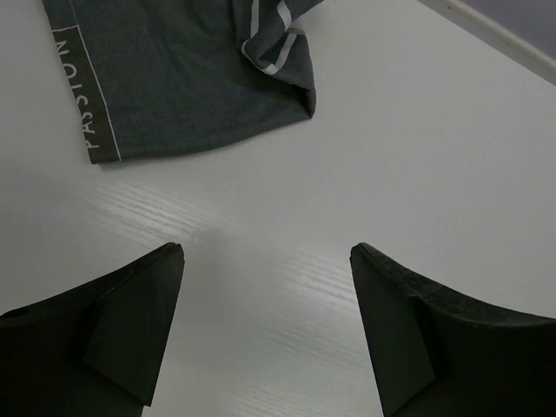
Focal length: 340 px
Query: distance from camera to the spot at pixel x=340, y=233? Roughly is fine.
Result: 29 cm.
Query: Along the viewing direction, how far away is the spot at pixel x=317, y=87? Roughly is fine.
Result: 30 cm.
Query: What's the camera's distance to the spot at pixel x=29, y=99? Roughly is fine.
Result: 24 cm.
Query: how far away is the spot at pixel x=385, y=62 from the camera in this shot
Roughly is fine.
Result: 32 cm.
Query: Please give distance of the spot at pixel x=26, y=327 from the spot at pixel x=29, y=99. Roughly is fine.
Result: 25 cm.
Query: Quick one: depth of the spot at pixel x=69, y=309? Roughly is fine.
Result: 8 cm.
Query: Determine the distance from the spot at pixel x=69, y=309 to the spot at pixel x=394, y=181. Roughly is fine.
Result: 28 cm.
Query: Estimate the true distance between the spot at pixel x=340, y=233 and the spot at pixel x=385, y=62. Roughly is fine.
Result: 17 cm.
